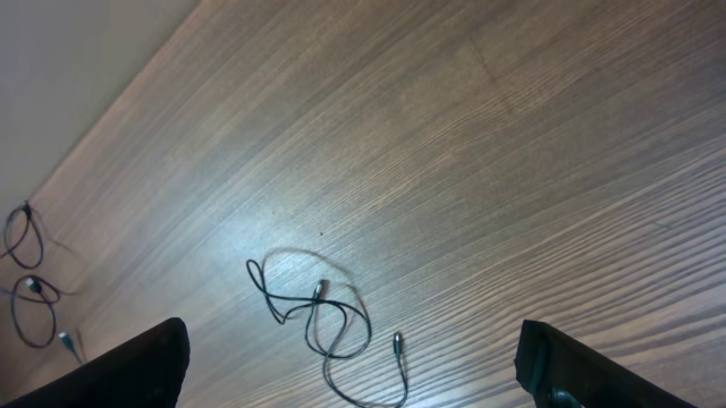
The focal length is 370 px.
(1) Does the point at (652, 248) lie beyond 640 mm of the camera?
Solution: no
(2) Ranking the point at (104, 25) and the point at (665, 332) by distance from the camera, which comes out farther?
Solution: My answer is the point at (104, 25).
(3) Measure the point at (22, 87) to the point at (253, 139), straight line. Measure in mm.
Solution: Roughly 315 mm.
(4) Of the point at (664, 176) and the point at (22, 87), which one is farther from the camera?
Solution: the point at (22, 87)
(5) Report the depth value at the point at (253, 139). Measure in mm.
Solution: Somewhere near 499 mm.
